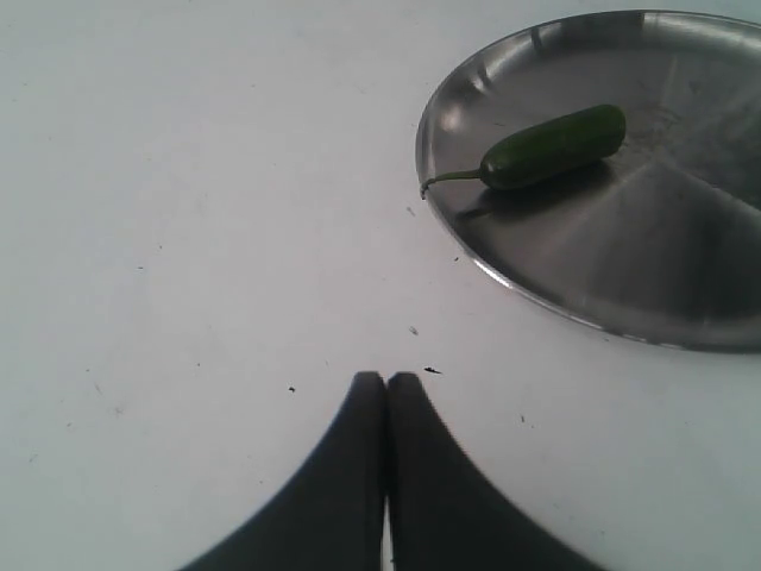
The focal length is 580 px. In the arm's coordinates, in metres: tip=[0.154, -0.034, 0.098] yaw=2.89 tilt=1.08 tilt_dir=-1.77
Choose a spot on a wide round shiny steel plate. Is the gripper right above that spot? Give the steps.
Wide round shiny steel plate: pixel (637, 244)
Going straight down, the gripper lands at: (407, 554)
Offset right in the image ~ 0.110 m
Offset up in the image ~ 0.130 m
Image right, in the arm's axes = (cos(yaw), sin(yaw)) = (cos(2.89), sin(2.89)) = (-0.969, 0.249)
Image up, in the arm's axes = (-sin(yaw), cos(yaw)) = (-0.249, -0.969)
Move = offset right * image right + offset up * image up = 0.110 * (-0.969, 0.249) + 0.130 * (-0.249, -0.969) = (-0.139, -0.099) m
Target = tip + move = (0.154, -0.034) + (-0.139, -0.099) = (0.015, -0.133) m
Length of the move = sqrt((-0.139)**2 + (-0.099)**2) = 0.171 m
Lined up (within 0.02 m)? 0.171 >= 0.02, so no
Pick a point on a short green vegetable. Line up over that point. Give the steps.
Short green vegetable: pixel (559, 145)
Going straight down, the gripper lands at: (407, 554)
Offset right in the image ~ 0.081 m
Offset up in the image ~ 0.182 m
Image right, in the arm's axes = (cos(yaw), sin(yaw)) = (cos(2.89), sin(2.89)) = (-0.969, 0.249)
Image up, in the arm's axes = (-sin(yaw), cos(yaw)) = (-0.249, -0.969)
Move = offset right * image right + offset up * image up = 0.081 * (-0.969, 0.249) + 0.182 * (-0.249, -0.969) = (-0.124, -0.156) m
Target = tip + move = (0.154, -0.034) + (-0.124, -0.156) = (0.030, -0.190) m
Length of the move = sqrt((-0.124)**2 + (-0.156)**2) = 0.199 m
Lined up already (within 0.02 m)? 0.199 >= 0.02, so no
